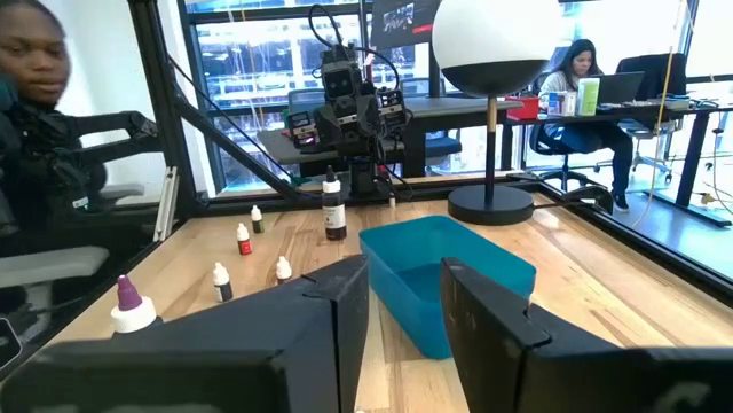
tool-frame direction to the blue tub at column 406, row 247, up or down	down
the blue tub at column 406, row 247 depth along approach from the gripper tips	13 in
